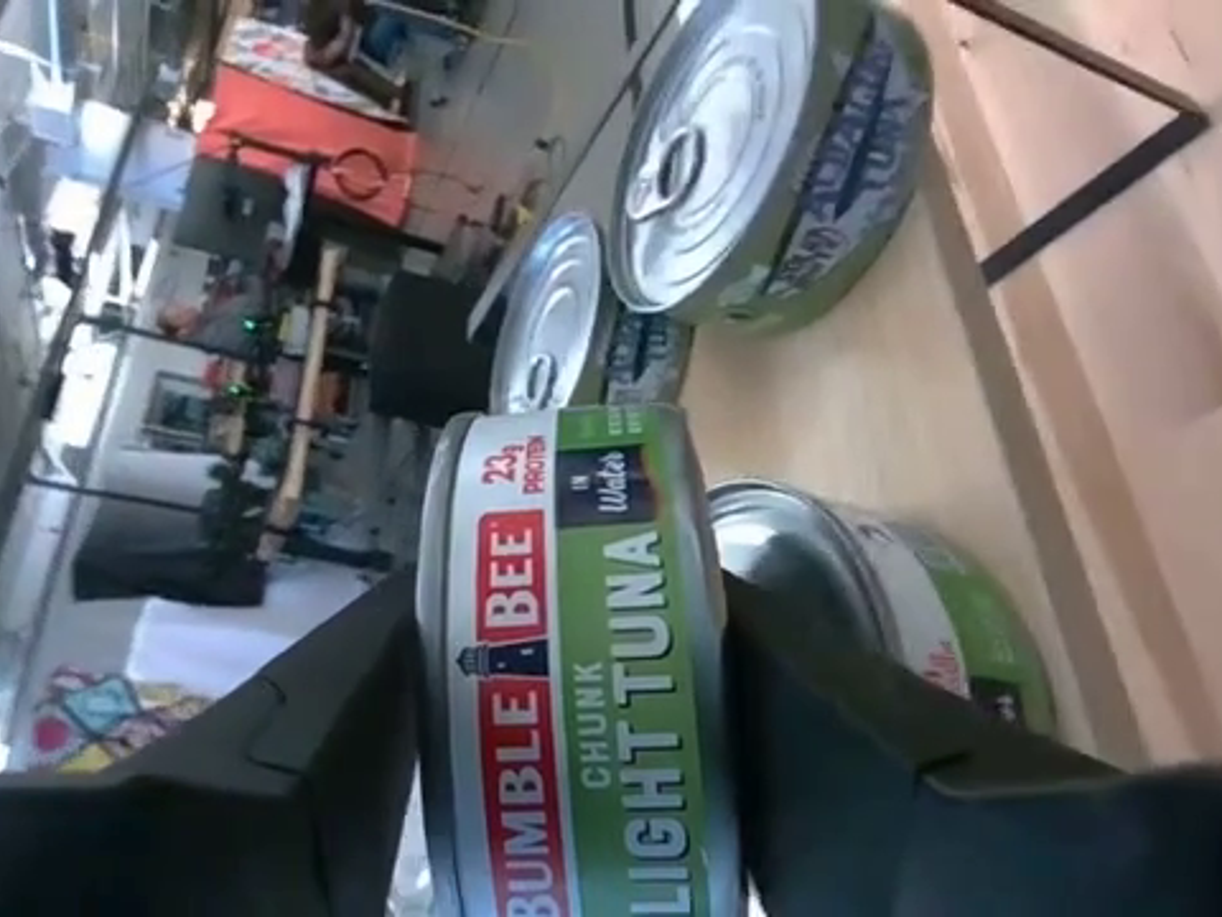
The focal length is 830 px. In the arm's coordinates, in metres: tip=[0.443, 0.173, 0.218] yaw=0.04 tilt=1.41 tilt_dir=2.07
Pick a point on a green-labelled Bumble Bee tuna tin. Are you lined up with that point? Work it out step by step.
Green-labelled Bumble Bee tuna tin: at (568, 689)
Where the gripper would land if it went straight down: (1021, 695)
Offset right in the image ~ 0.016 m, ignoring height (the point only appears left of the landing spot because of the viewpoint)
Offset up in the image ~ -0.021 m
Image right, in the arm's axes = (cos(yaw), sin(yaw)) = (cos(0.04), sin(0.04)) = (0.999, 0.040)
Image up, in the arm's axes = (-sin(yaw), cos(yaw)) = (-0.040, 0.999)
Move = offset right * image right + offset up * image up = 0.016 * (0.999, 0.040) + (-0.021) * (-0.040, 0.999) = (0.017, -0.020) m
Target = tip + move = (0.443, 0.173) + (0.017, -0.020) = (0.460, 0.153) m
Distance to move = sqrt(0.017**2 + (-0.020)**2) = 0.026 m
Lined up (within 0.02 m)? 0.026 >= 0.02, so no
